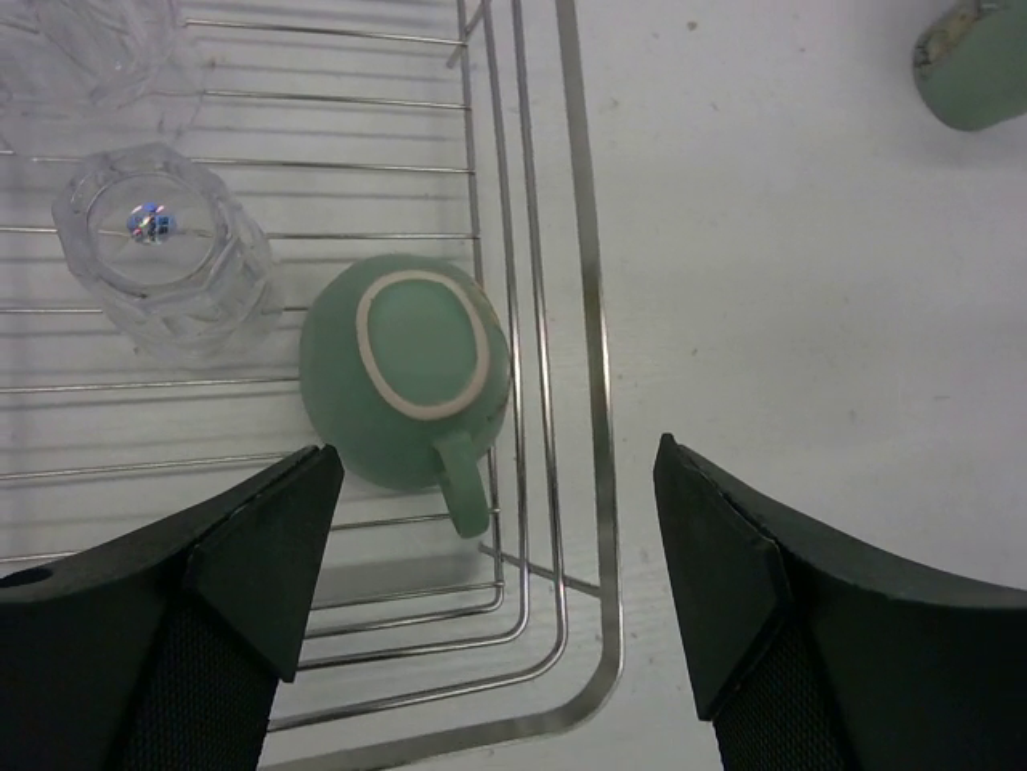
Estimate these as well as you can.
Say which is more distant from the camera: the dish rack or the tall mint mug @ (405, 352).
That would be the dish rack.
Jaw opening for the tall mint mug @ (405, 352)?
Roughly 7.7 cm.
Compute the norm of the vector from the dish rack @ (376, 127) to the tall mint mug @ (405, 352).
I get 14.6 cm.
